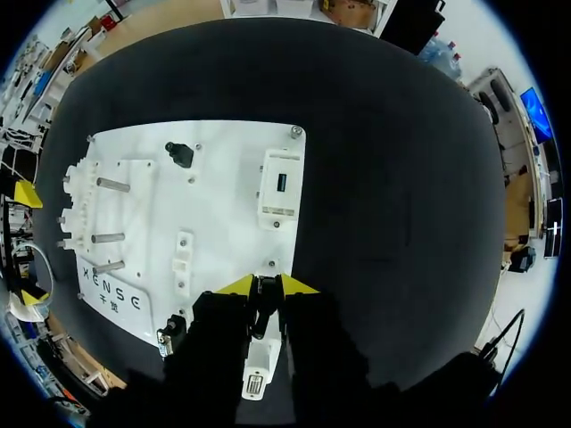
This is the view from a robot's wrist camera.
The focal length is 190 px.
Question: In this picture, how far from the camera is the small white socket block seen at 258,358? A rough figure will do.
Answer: It's about 10 centimeters away.

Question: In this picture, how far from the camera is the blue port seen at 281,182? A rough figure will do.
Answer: It's about 13 centimeters away.

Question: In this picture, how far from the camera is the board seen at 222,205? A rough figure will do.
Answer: It's about 15 centimeters away.

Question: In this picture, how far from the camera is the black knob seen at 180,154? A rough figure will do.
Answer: It's about 12 centimeters away.

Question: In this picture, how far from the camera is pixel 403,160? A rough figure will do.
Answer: It's about 15 centimeters away.

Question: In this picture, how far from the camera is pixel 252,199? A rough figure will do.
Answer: It's about 15 centimeters away.

